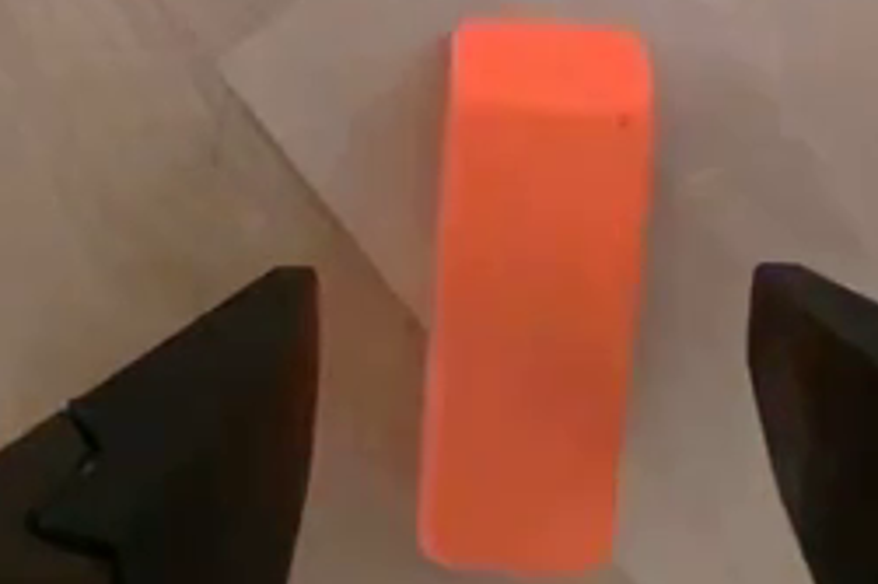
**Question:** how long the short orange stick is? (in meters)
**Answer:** 0.058 metres

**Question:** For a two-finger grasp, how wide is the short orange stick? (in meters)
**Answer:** 0.022 metres

